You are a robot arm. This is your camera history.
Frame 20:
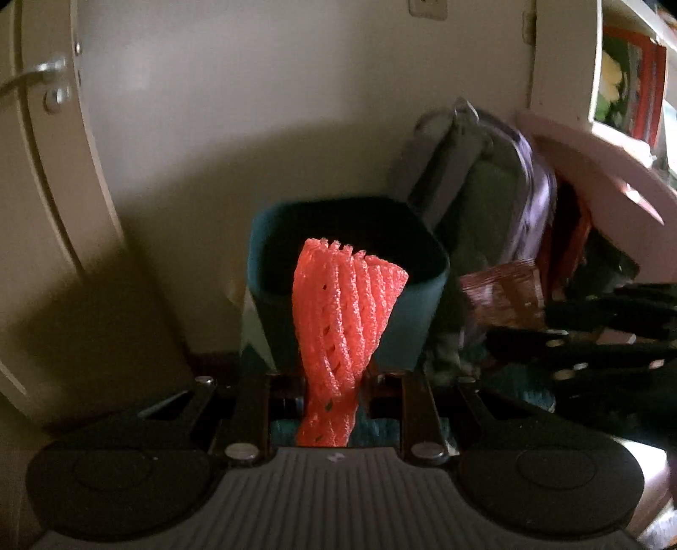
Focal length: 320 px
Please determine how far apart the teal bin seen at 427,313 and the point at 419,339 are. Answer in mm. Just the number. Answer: 45
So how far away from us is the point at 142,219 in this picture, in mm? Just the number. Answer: 624
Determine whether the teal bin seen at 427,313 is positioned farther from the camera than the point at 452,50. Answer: No
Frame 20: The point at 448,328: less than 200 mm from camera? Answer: No
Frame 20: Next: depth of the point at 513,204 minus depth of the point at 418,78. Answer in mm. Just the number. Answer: -163
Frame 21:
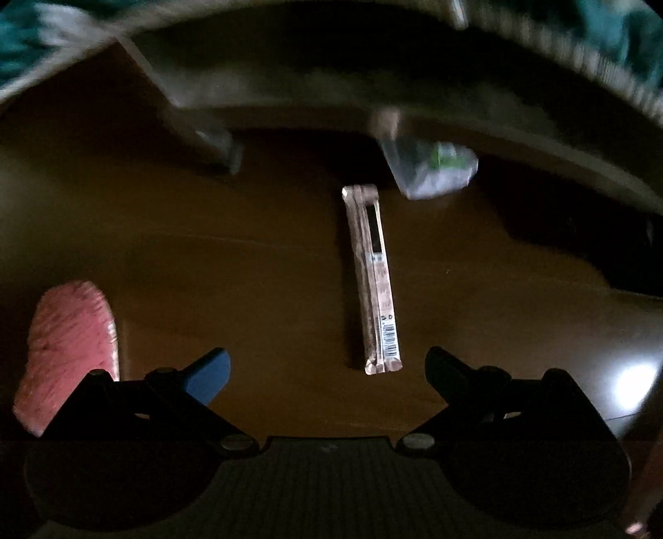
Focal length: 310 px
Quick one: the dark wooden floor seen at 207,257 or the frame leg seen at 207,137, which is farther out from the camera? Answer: dark wooden floor
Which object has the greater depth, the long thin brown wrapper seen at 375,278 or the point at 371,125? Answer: long thin brown wrapper seen at 375,278
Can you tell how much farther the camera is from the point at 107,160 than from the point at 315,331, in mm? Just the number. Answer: 43
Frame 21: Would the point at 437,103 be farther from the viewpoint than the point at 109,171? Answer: No
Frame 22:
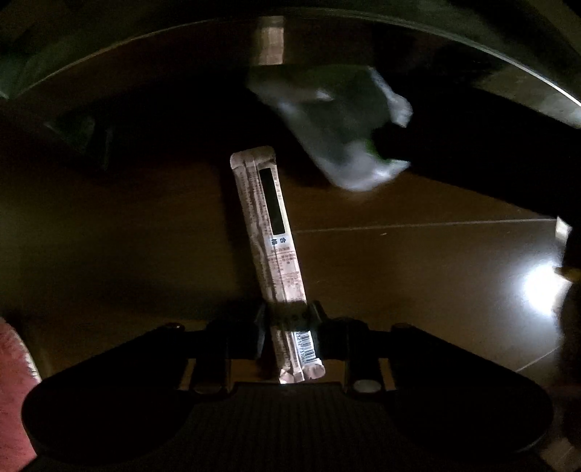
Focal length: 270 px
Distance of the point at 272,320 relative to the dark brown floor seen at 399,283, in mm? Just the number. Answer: 88
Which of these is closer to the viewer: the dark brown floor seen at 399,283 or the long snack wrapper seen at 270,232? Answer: long snack wrapper
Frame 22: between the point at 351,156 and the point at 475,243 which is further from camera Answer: point at 475,243
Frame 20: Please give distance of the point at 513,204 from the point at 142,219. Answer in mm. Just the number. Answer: 734
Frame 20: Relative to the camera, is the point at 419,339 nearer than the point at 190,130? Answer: Yes
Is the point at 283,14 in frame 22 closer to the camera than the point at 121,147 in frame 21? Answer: Yes
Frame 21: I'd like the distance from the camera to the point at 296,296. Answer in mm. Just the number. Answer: 247
